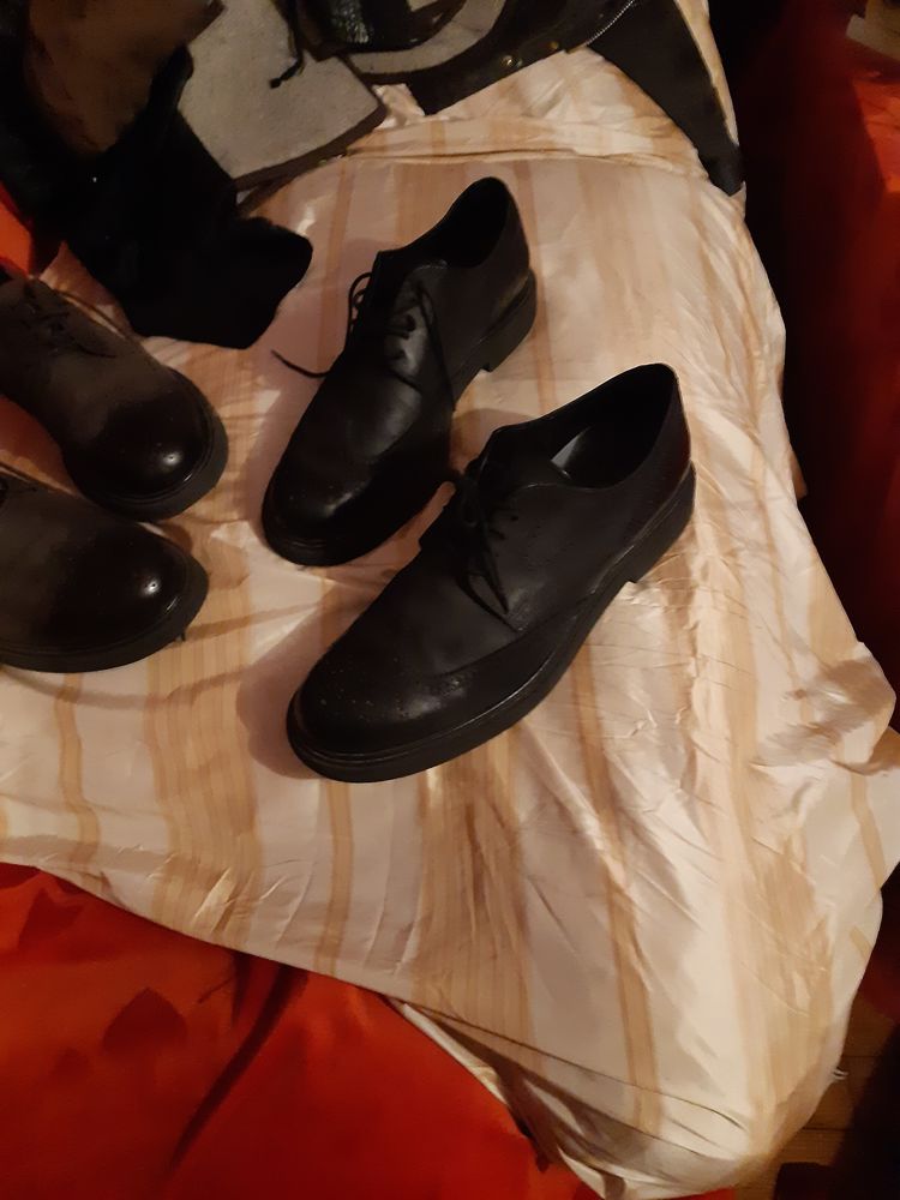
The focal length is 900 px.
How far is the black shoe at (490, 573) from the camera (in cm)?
51.4
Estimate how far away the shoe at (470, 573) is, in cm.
51.4
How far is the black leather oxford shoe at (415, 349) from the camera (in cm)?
62.7
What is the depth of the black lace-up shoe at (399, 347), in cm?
62.7
